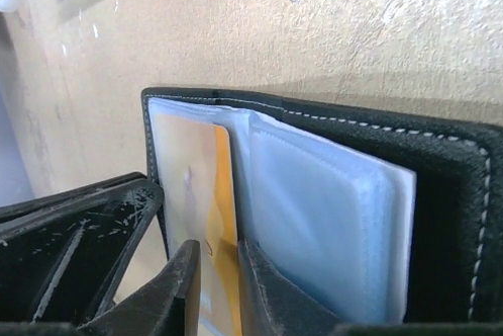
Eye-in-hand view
Input: Is the orange-gold card near <190, 142> located right or left of the gripper in the camera view?
Output: left
Input: Going by the photo, to move the card holder near <464, 157> to where the orange-gold card near <190, 142> is, would you go right or left?
Output: left
Input: To get to the orange-gold card near <190, 142>, which way along the depth axis does the card holder near <464, 157> move, closer to the camera or farther from it?
Output: farther
